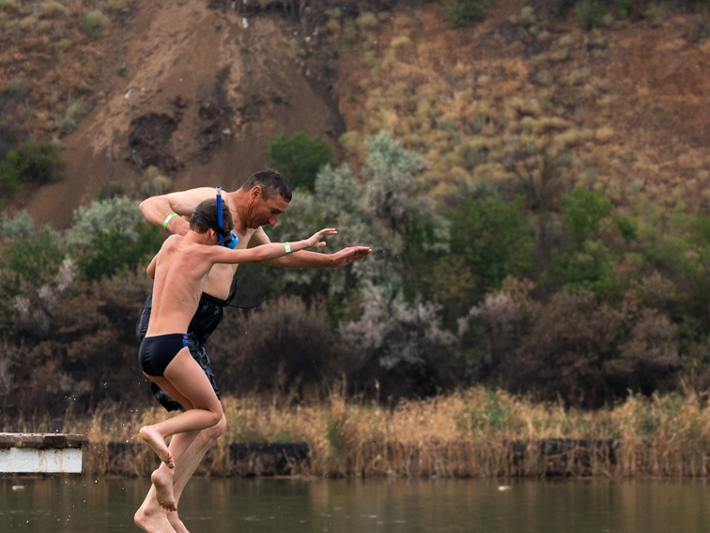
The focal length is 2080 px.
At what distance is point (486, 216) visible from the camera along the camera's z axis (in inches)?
2835

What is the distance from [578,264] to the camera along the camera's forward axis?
72204 millimetres

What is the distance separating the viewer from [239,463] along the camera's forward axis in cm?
5073

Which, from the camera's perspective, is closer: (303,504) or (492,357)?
(303,504)

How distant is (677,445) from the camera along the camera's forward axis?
4949 cm

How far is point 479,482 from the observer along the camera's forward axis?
49679 mm

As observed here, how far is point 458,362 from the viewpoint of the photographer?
212 ft

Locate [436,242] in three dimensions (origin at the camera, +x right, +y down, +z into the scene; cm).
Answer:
(278, -80, 7108)

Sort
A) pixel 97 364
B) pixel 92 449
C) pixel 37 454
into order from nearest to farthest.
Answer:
pixel 37 454, pixel 92 449, pixel 97 364

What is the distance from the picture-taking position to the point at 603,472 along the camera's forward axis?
50332 mm

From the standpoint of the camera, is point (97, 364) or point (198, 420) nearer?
point (198, 420)

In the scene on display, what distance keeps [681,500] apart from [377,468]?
9381mm

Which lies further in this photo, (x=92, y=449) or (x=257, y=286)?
(x=257, y=286)

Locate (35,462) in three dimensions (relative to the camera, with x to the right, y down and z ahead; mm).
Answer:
(-1839, 1128, 11902)

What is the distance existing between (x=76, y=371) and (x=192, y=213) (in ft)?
173

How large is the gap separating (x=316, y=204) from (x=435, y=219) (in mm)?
4138

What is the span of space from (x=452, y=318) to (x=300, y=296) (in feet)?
17.0

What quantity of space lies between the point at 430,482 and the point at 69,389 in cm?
1608

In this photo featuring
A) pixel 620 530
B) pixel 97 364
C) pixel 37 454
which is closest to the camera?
pixel 37 454

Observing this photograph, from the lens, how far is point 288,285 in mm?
66332

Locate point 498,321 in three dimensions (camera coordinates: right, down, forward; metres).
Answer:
(4.51, 1.75, 65.36)

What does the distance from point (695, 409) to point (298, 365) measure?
15.5 meters

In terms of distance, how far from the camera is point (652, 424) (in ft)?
166
